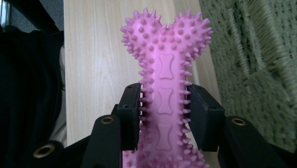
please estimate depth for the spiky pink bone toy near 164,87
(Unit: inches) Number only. 3.1
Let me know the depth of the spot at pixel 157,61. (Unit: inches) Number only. 3.2
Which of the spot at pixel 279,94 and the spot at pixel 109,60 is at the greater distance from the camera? spot at pixel 109,60
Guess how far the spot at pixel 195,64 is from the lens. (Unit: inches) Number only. 9.4
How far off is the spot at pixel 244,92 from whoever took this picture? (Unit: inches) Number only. 6.3
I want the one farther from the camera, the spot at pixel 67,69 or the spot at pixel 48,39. spot at pixel 48,39
